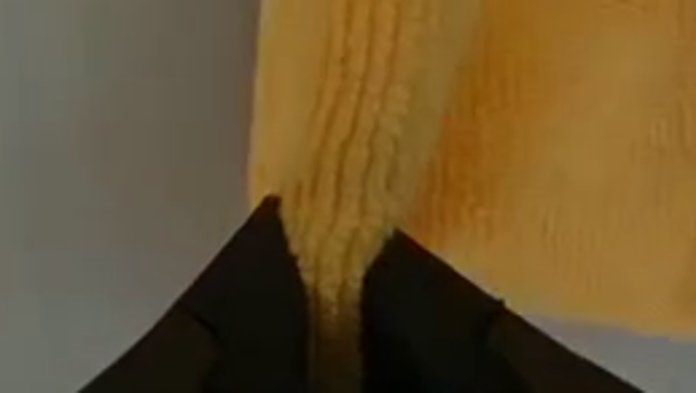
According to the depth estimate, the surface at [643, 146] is 141 millimetres from the camera.
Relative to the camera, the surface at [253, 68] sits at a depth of 132 millimetres.
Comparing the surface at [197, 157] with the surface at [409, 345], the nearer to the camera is the surface at [409, 345].
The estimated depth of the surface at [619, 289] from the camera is 145 millimetres.
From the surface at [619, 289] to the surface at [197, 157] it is 69 millimetres.
